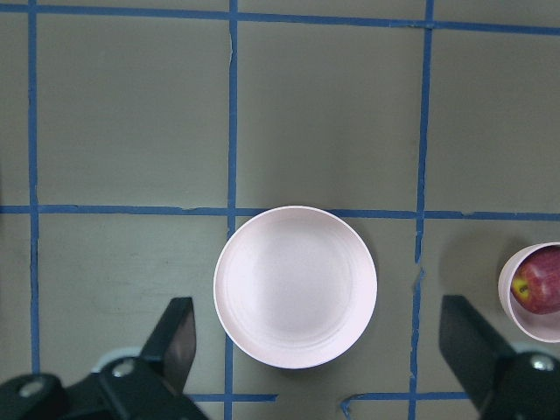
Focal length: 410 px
The range from the camera to point (x=452, y=206) is 52.6 centimetres.
Looking through the camera, point (x=73, y=308) is about 50.6 centimetres away.
Judging by eye, point (x=24, y=137) is 49.2 centimetres from the camera.
In camera coordinates, point (x=289, y=260) has a depth of 51.1 centimetres.
The estimated depth of point (x=119, y=150) from the camera is 50.0 centimetres.
